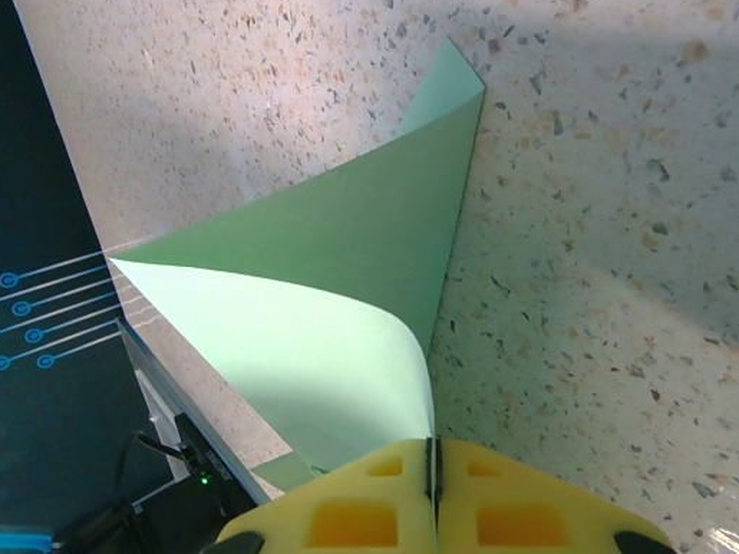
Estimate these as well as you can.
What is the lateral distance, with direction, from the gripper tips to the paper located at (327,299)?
Roughly 1.9 cm left for the paper located at (327,299).
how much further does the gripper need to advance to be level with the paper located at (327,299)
1.8 cm more.
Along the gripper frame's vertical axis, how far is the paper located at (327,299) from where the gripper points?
In the gripper's own frame, the vertical correction needed to align with the paper located at (327,299) is 2.2 cm up.
